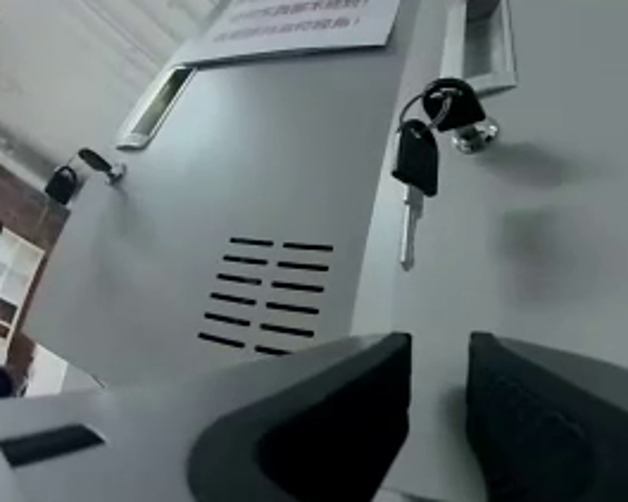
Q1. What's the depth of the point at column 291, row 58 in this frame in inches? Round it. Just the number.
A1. 12

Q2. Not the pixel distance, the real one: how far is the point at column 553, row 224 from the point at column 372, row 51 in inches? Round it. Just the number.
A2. 8

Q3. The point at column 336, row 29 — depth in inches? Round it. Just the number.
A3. 11

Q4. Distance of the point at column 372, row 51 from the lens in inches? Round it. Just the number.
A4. 10

